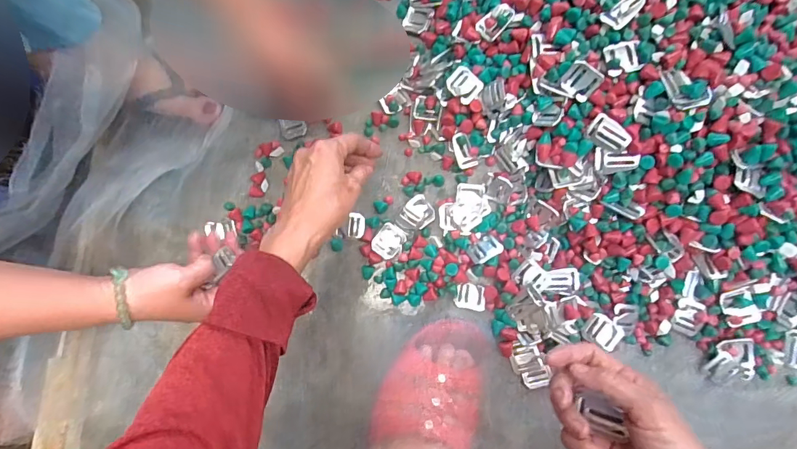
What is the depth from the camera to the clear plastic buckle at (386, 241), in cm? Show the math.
Edge pixels: (400, 228), (379, 255)
True span across the view ≈ 3.8 cm
Span in pixels = √((400 − 379)² + (255 − 228)²) = 34 px
Focal length ≈ 430 px
Distance from the camera = focal length × true span ÷ span in pixels = 430 × 3.8 ÷ 34 = 48.1 cm
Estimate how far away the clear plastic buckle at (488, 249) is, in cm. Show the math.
Edge pixels: (470, 258), (498, 240)
True span across the view ≈ 3.6 cm
Span in pixels = √((498 − 470)² + (258 − 240)²) = 33 px
Distance from the camera = focal length × true span ÷ span in pixels = 430 × 3.6 ÷ 33 = 46.9 cm
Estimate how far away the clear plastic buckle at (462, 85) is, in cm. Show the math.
Edge pixels: (451, 73), (477, 97)
True span across the view ≈ 3.8 cm
Span in pixels = √((477 − 451)² + (97 − 73)²) = 35 px
Distance from the camera = focal length × true span ÷ span in pixels = 430 × 3.8 ÷ 35 = 46.7 cm
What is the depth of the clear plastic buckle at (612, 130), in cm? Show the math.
Edge pixels: (591, 122), (626, 148)
True span across the view ≈ 4.3 cm
Span in pixels = √((626 − 591)² + (148 − 122)²) = 44 px
Distance from the camera = focal length × true span ÷ span in pixels = 430 × 4.3 ÷ 44 = 42.0 cm
